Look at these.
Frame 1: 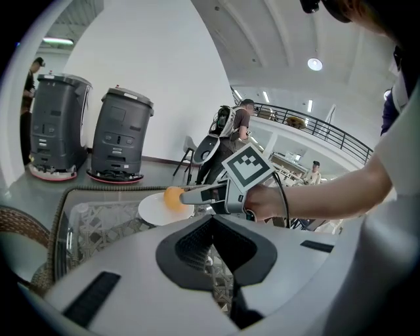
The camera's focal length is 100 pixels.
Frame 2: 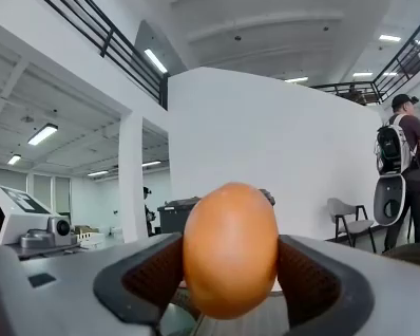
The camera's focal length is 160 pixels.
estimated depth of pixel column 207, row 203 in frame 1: 7.0 inches
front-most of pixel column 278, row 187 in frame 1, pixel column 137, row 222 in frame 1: pixel column 278, row 187 in frame 1
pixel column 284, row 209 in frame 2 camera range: 85.7 inches
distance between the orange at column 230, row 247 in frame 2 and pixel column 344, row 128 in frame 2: 115.0 inches
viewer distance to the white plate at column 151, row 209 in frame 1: 8.7 inches
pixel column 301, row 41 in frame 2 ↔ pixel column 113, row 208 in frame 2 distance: 369.5 inches
